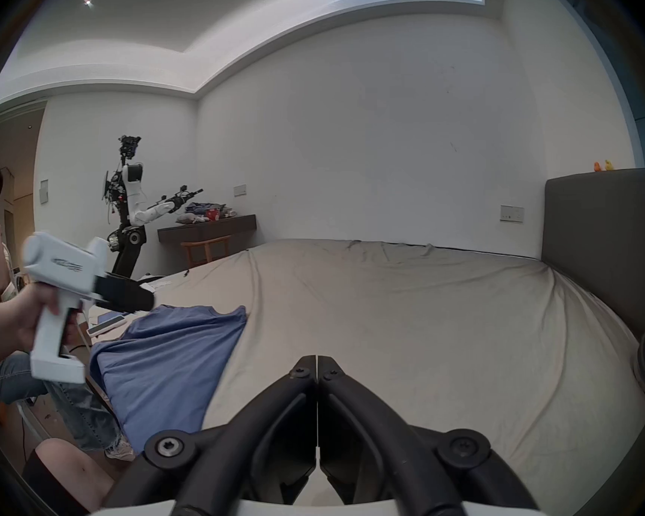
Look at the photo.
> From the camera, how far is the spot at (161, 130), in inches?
62.1 inches
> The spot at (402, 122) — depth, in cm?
112.9 centimeters
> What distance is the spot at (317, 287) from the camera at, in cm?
71.4 centimeters
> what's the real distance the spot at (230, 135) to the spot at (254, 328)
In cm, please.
204.6 centimeters
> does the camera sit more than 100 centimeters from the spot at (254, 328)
no
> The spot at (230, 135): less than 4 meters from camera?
yes
